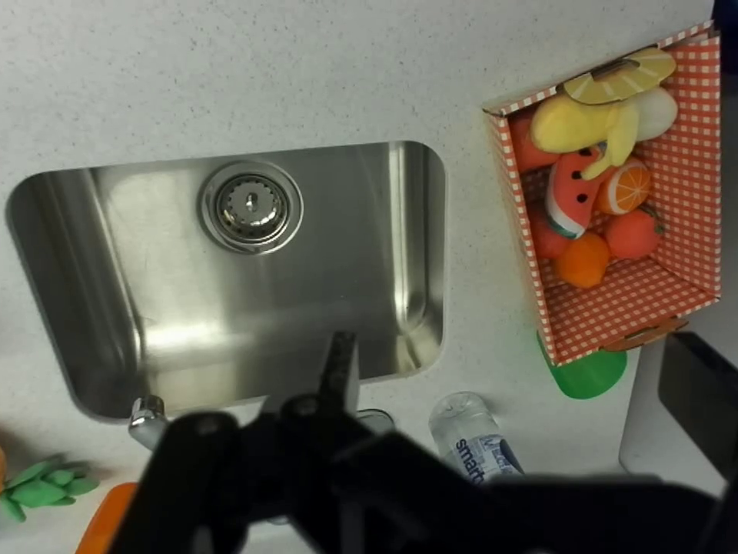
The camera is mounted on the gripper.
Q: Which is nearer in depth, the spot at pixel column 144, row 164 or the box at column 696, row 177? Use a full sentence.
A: Looking at the spot at pixel column 144, row 164 and the box at column 696, row 177, the camera sits closer to the box at column 696, row 177.
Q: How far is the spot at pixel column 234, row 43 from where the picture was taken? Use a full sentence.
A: The distance from the camera to the spot at pixel column 234, row 43 is 449mm.
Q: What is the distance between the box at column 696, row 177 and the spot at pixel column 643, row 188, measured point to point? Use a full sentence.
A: The distance of the box at column 696, row 177 from the spot at pixel column 643, row 188 is about 47mm.
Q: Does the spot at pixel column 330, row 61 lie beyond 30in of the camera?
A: nope
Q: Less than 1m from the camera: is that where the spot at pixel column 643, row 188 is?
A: yep
